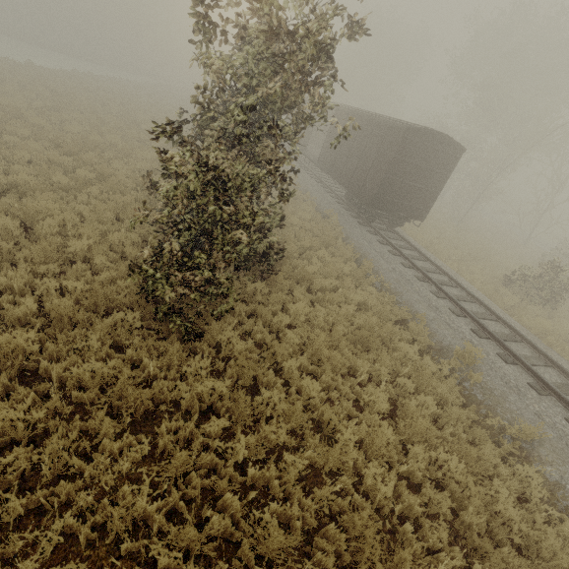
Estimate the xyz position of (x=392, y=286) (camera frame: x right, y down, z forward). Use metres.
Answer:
(3.91, 0.09, 11.60)

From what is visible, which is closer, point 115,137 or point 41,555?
point 41,555

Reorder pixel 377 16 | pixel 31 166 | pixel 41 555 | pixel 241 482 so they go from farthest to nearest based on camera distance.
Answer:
1. pixel 377 16
2. pixel 31 166
3. pixel 241 482
4. pixel 41 555

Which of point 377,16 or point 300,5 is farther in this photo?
point 377,16

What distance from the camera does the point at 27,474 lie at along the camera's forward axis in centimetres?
389

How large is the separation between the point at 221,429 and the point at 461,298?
34.4ft

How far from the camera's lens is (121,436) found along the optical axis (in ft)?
15.5

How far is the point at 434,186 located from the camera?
15.3 meters

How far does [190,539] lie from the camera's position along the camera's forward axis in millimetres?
3710

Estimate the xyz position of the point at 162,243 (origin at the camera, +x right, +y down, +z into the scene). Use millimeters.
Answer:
(-2101, -703, 5369)

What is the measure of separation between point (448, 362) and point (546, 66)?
32.3m

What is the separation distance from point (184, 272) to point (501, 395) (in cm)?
808

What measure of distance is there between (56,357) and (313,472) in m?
4.84

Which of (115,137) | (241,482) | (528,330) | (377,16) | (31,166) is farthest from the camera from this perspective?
(377,16)

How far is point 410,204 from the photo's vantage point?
15.6 m

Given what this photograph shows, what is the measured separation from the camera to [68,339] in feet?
17.9

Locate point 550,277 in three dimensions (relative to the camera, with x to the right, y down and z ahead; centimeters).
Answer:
(1265, -35, 1537)

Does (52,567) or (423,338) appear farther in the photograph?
(423,338)

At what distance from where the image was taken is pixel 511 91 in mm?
27818

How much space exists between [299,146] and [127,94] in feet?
67.3

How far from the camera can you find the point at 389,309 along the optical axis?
9614 mm
